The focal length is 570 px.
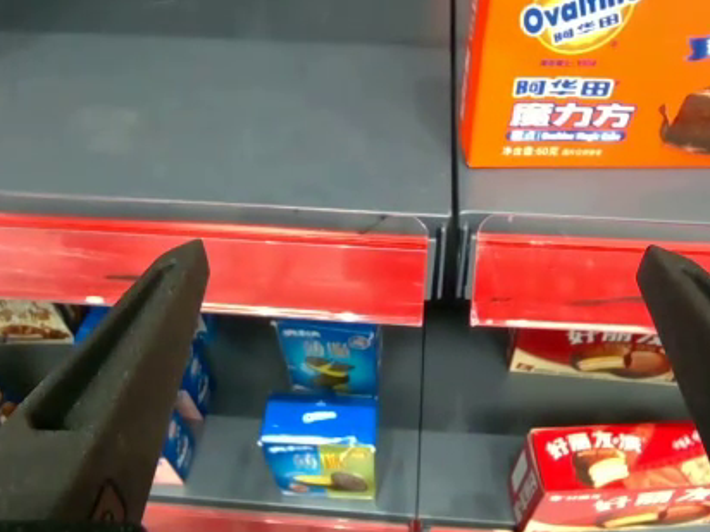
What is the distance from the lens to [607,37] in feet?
0.650

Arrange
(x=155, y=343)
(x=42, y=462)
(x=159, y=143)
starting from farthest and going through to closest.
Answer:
1. (x=159, y=143)
2. (x=155, y=343)
3. (x=42, y=462)

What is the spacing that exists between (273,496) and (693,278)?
1.742 ft

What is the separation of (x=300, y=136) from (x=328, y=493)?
39.9cm

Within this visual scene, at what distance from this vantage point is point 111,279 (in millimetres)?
255

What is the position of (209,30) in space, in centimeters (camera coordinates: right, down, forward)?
(-8.6, -14.0, 34.1)

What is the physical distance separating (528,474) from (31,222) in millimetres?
428

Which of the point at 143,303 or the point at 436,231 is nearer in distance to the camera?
the point at 143,303

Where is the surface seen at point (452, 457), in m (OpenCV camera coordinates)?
(0.103, 0.202, 0.583)

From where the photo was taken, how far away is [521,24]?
7.78 inches

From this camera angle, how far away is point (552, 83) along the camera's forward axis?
0.213 meters

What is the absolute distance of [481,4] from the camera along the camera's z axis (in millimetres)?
198

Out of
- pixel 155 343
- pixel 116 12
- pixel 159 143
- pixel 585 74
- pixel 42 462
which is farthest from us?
pixel 116 12

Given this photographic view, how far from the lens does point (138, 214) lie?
24.9 centimetres

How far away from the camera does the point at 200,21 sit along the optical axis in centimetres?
35.0

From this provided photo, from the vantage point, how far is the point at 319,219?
9.36 inches

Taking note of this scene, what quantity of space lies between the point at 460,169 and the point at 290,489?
16.27 inches

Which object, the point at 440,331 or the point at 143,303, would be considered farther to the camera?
the point at 440,331

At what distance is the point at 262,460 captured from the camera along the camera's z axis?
0.587 meters

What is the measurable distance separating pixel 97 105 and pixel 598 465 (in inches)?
17.74

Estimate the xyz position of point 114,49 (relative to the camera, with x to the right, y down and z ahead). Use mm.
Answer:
(-138, -125, 334)

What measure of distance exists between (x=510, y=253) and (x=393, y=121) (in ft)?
0.309
